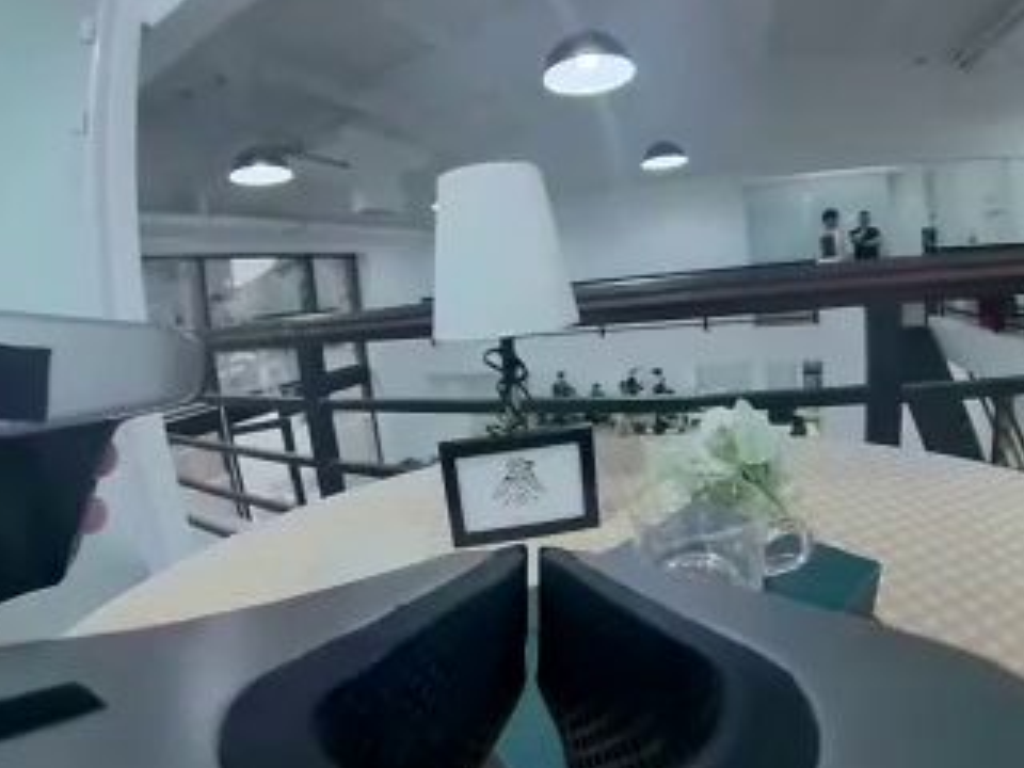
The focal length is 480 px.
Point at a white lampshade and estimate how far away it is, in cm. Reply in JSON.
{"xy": [497, 270], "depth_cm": 45.8}
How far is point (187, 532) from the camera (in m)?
1.418
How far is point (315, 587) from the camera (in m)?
0.392
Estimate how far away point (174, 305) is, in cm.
410.0
